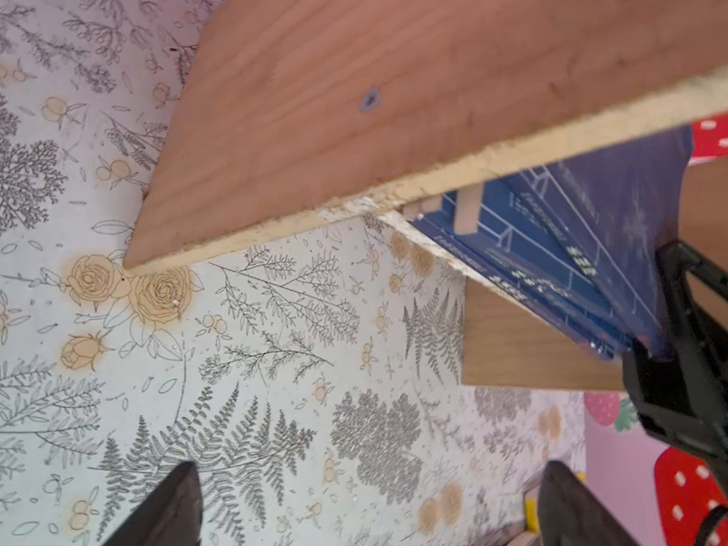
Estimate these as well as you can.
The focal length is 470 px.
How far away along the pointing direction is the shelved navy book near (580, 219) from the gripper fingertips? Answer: Around 8.9 cm to go.
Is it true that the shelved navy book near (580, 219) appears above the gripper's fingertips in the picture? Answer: Yes.
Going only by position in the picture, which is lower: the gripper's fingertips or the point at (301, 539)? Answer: The point at (301, 539) is lower in the picture.
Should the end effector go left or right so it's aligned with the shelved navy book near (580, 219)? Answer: Easy: right.
